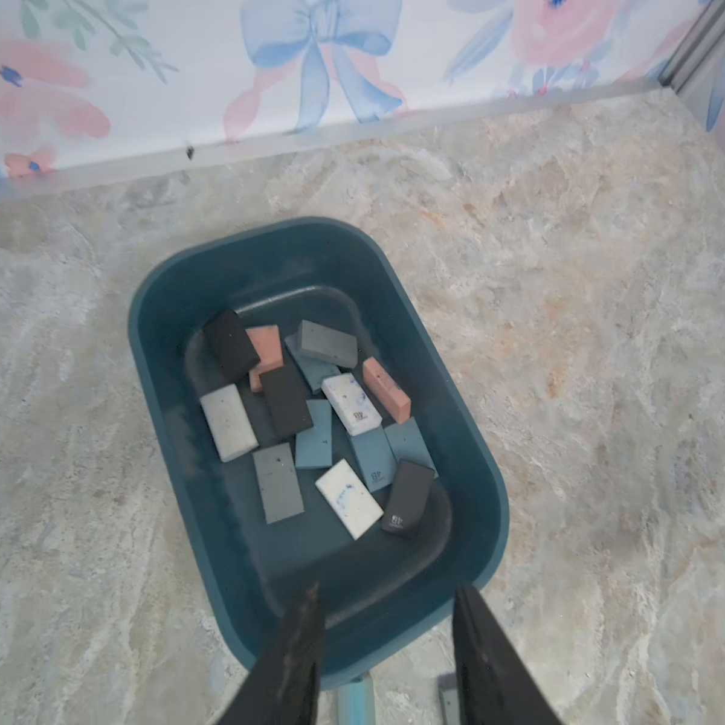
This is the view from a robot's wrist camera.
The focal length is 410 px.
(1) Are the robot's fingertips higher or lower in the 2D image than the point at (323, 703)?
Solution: The robot's fingertips are higher in the 2D image.
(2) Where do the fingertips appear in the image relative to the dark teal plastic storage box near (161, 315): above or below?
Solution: The fingertips appear below the dark teal plastic storage box near (161, 315) in the image.
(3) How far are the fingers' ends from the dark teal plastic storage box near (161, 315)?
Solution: 23.2 centimeters from the fingertips.
